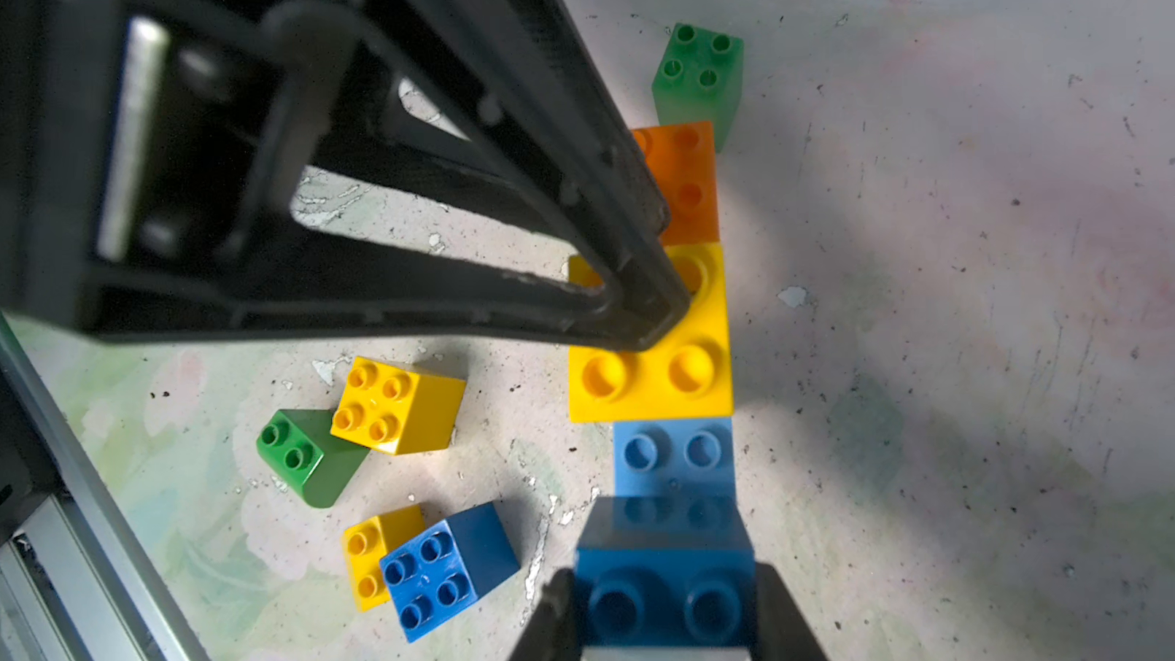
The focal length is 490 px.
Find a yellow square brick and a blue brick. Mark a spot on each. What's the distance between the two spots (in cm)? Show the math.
Yellow square brick: pixel (400, 407), depth ≈ 20.3 cm
Blue brick: pixel (453, 562), depth ≈ 19.0 cm
Gap across the image ≈ 5.9 cm
Depth gap = 20.3 − 19.0 = 1.3 cm
Straight-line distance = √(gap across the image² + depth gap²) = √(5.9² + 1.3²) = 6.0 cm
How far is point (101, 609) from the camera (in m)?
0.247
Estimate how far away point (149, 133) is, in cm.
4.5
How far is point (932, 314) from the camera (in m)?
0.221
